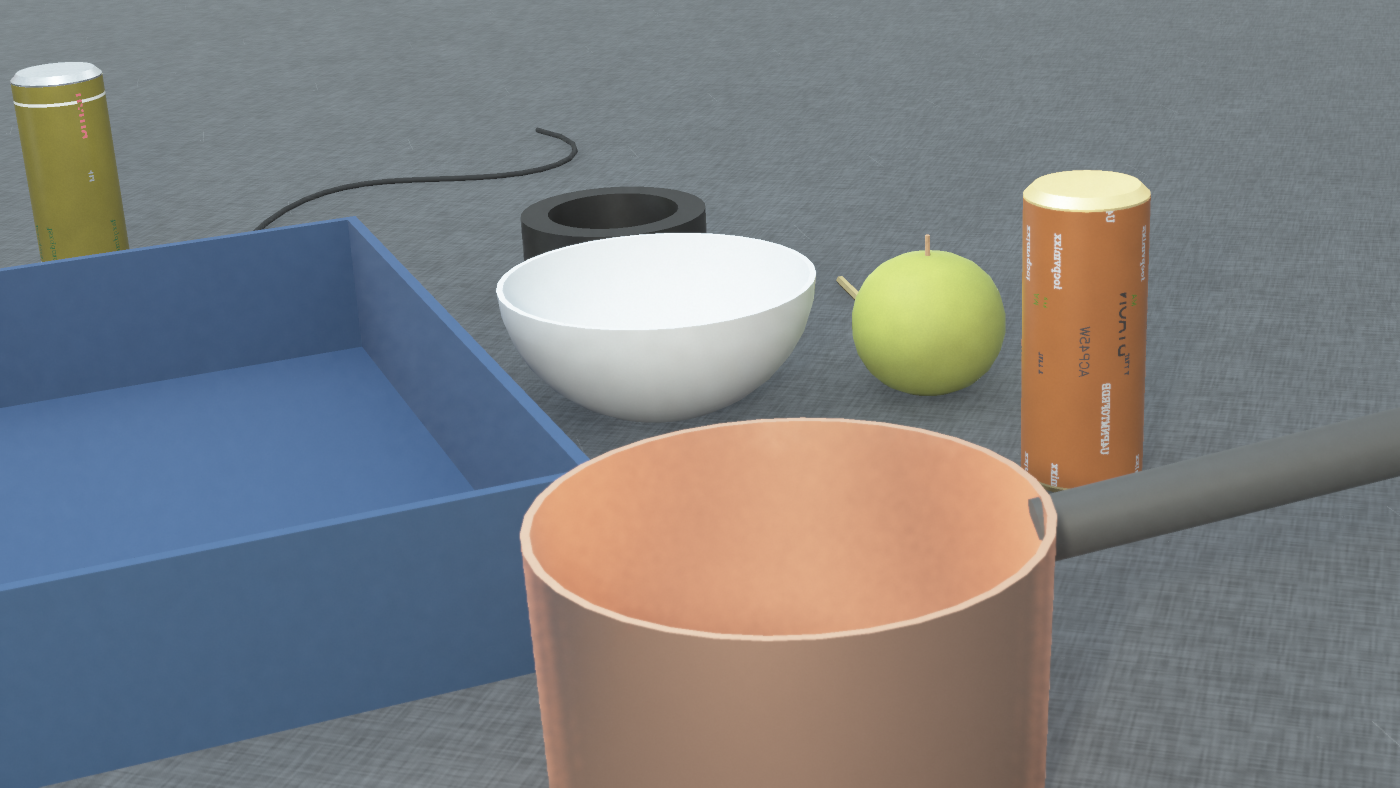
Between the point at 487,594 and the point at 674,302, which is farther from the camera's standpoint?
the point at 674,302

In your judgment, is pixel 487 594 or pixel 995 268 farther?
pixel 995 268

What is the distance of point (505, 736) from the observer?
0.71 metres

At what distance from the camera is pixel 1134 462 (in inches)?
34.49

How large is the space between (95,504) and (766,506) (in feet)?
1.15

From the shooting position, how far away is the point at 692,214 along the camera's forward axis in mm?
1154

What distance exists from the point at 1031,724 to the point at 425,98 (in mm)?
1199

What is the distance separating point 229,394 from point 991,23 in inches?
42.12

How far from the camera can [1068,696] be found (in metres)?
0.71

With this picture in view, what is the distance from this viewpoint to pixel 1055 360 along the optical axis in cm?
85.6

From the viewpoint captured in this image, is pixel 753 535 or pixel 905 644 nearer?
pixel 905 644

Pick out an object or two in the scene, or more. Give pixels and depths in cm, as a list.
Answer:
- bowl [658, 297]: 106.6 cm
- can [69, 160]: 119.9 cm

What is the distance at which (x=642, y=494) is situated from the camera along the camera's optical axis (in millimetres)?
710

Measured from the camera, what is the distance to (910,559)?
0.72 meters

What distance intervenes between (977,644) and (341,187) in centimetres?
93.9

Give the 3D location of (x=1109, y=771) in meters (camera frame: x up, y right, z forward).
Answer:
(-0.125, 0.136, 0.668)

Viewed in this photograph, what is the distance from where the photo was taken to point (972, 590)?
70.4 centimetres

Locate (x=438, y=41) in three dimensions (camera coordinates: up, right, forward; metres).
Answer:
(0.343, -0.255, 1.962)
